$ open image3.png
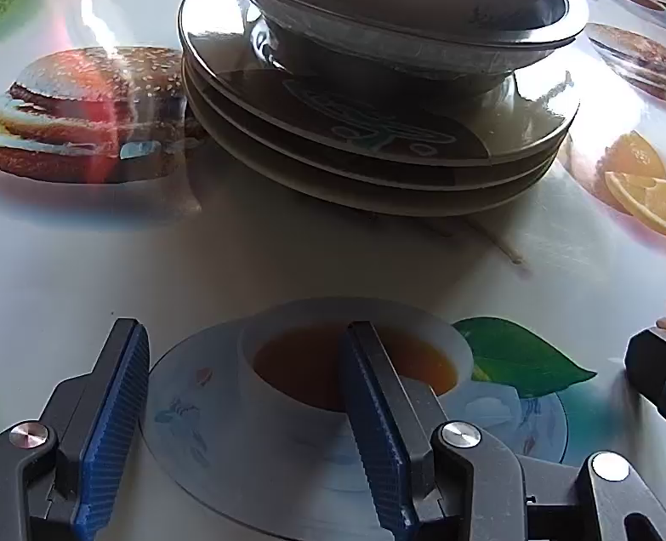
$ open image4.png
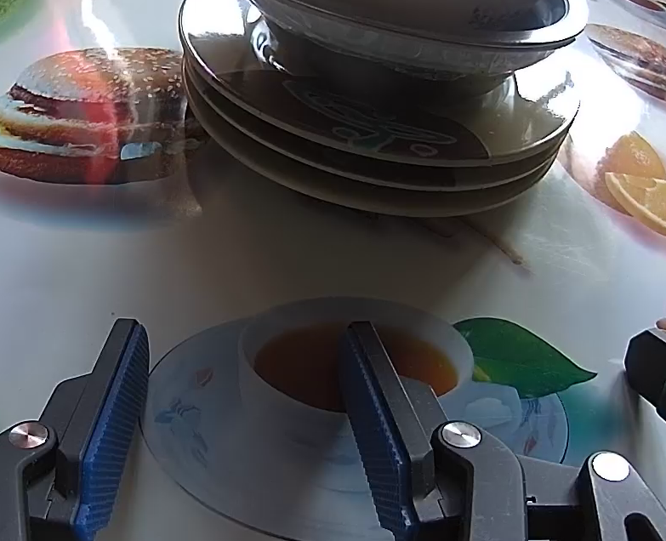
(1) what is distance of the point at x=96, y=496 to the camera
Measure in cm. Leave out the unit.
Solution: 7.2
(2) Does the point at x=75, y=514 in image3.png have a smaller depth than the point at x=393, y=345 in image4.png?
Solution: yes
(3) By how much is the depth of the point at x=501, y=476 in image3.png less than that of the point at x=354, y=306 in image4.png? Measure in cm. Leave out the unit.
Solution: 6.9
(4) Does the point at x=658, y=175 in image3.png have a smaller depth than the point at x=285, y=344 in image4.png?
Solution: no
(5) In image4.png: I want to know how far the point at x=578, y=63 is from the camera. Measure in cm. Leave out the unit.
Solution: 24.4
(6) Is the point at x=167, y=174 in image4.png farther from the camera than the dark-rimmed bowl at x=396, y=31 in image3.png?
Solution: yes
